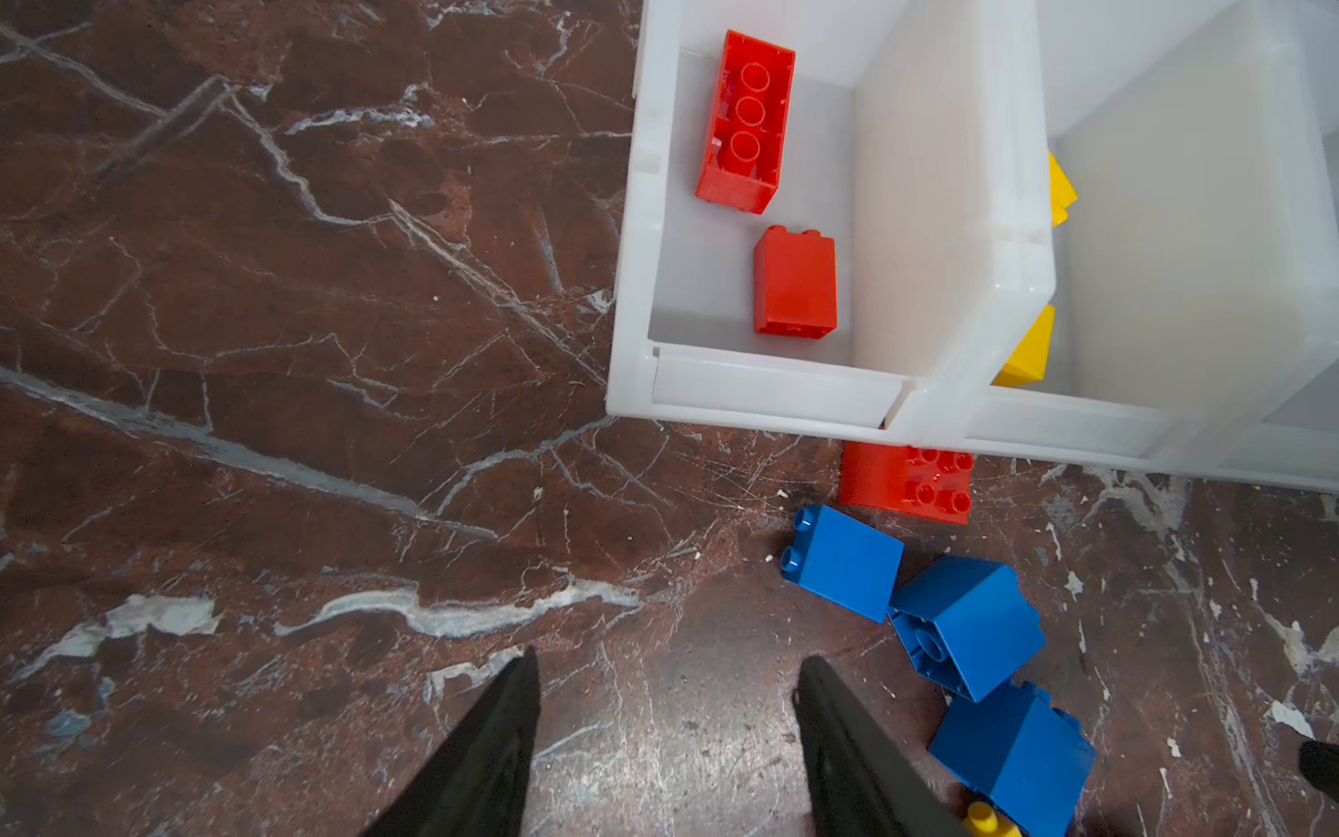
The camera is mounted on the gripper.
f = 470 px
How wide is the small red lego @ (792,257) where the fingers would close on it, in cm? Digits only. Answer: 3.5
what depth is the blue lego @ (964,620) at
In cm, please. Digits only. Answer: 17.6
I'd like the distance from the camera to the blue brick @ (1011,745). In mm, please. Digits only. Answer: 173
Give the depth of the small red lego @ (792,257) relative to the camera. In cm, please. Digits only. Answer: 20.0
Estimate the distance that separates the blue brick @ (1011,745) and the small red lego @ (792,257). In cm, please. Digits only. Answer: 19.3
